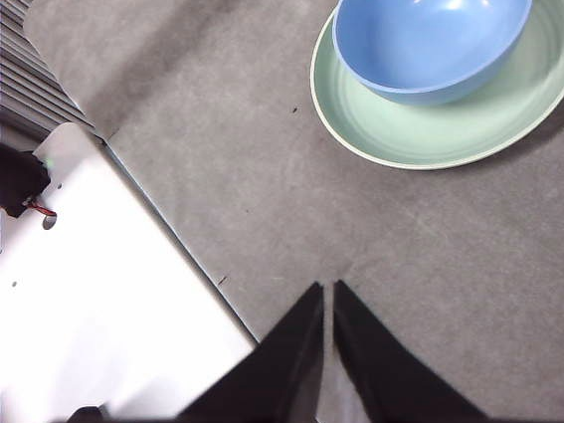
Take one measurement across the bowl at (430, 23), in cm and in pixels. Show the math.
Actual size ≈ 13.2 cm
Opposite edges: (333, 27), (523, 27)
Apparent size = 523 - 333 = 190 px
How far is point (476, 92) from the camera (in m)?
0.34
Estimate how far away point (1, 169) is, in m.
0.44
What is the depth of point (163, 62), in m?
0.49
